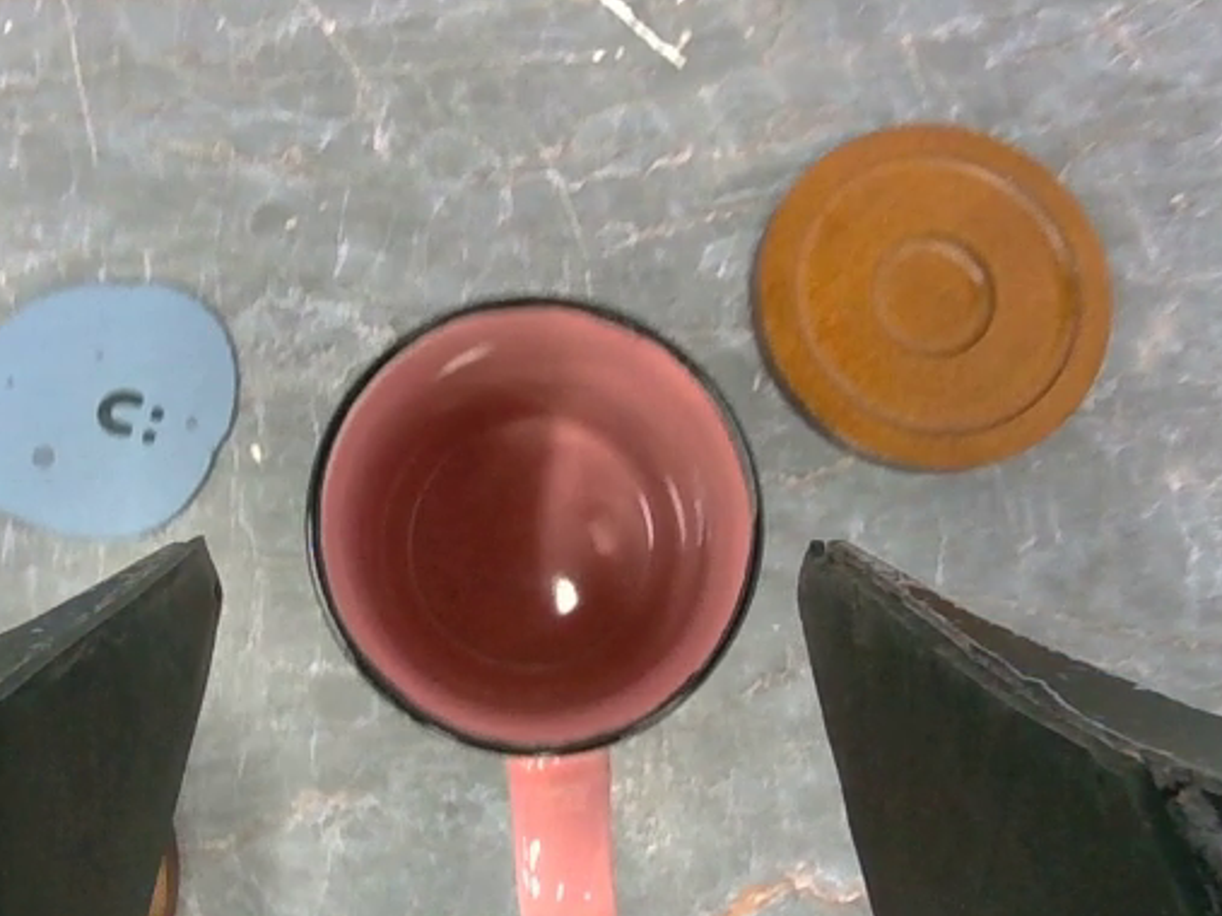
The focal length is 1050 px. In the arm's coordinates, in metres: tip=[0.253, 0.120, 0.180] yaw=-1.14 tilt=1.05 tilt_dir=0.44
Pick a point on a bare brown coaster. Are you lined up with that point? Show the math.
Bare brown coaster: at (933, 297)
Going straight down, the gripper lands at: (516, 589)
Gap right in the image ≈ 0.129 m
Gap up in the image ≈ 0.090 m
Image right, in the arm's axes = (cos(yaw), sin(yaw)) = (cos(-1.14), sin(-1.14)) = (0.418, -0.909)
Image up, in the arm's axes = (-sin(yaw), cos(yaw)) = (0.909, 0.418)
Move = gap right * image right + gap up * image up = 0.129 * (0.418, -0.909) + 0.090 * (0.909, 0.418) = (0.136, -0.080) m
Goal = tip + move = (0.253, 0.120) + (0.136, -0.080) = (0.389, 0.040) m
Length of the move = sqrt(0.136^2 + (-0.080)^2) = 0.158 m
Lined up (within 0.02 m)? 0.158 >= 0.02, so no
